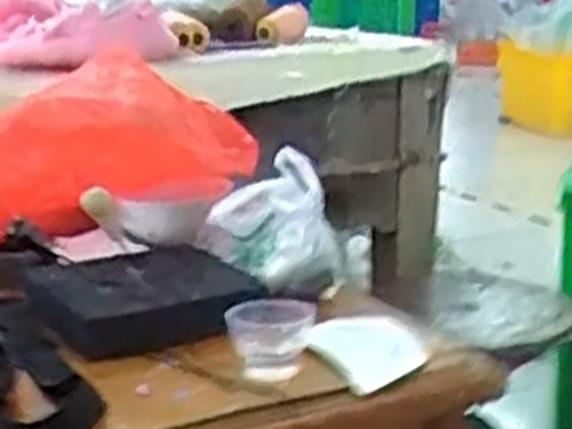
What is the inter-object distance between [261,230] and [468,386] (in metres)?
0.22

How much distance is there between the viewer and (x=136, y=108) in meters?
0.91

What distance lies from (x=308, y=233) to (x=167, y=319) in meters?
0.13

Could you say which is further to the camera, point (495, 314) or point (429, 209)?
point (429, 209)

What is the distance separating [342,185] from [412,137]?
0.396ft

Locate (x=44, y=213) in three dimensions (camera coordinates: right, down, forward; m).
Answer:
(-0.216, 0.000, 0.957)

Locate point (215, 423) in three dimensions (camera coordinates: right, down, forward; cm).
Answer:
(-4.3, 12.7, 63.9)

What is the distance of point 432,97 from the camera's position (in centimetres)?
141.7

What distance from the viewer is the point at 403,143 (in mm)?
1509

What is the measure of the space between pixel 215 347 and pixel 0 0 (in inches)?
29.74

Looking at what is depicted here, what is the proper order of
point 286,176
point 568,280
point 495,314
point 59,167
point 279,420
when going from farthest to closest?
1. point 568,280
2. point 495,314
3. point 59,167
4. point 286,176
5. point 279,420

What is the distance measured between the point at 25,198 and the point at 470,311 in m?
0.54

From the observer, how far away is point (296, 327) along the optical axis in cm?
68.5

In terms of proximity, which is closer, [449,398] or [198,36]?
[449,398]

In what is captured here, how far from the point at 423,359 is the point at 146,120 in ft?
1.11

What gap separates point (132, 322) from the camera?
2.576ft

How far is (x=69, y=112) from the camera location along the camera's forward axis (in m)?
0.93

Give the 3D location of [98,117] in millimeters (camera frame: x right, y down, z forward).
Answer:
(-160, -83, 920)

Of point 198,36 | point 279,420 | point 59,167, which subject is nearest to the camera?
point 279,420

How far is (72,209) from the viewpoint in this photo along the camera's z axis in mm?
945

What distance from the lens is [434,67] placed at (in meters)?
1.40

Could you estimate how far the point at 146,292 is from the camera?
2.621ft
